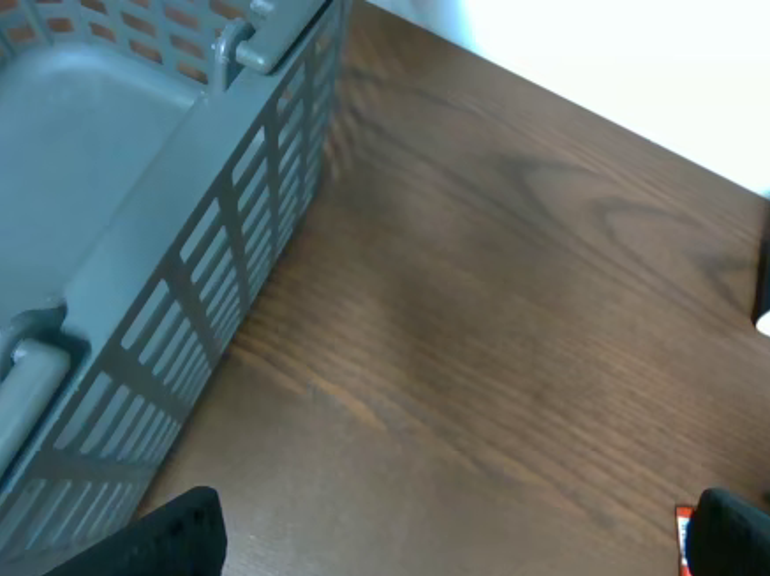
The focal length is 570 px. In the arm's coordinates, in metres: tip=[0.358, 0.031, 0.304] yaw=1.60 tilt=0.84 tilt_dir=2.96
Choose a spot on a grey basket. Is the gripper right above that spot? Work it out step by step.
Grey basket: pixel (96, 282)
Going straight down, the gripper lands at: (342, 526)
Error right in the picture ≈ -0.085 m
Error up in the picture ≈ 0.062 m
Picture right, in the arm's axes = (cos(yaw), sin(yaw)) = (cos(1.60), sin(1.60)) = (-0.029, 1.000)
Picture up, in the arm's axes = (-sin(yaw), cos(yaw)) = (-1.000, -0.029)
Move = error right * picture right + error up * picture up = -0.085 * (-0.029, 1.000) + 0.062 * (-1.000, -0.029) = (-0.060, -0.087) m
Target = tip + move = (0.358, 0.031) + (-0.060, -0.087) = (0.298, -0.056) m
Distance to move = sqrt((-0.060)^2 + (-0.087)^2) = 0.106 m
Lined up (within 0.02 m)? 0.106 >= 0.02, so no
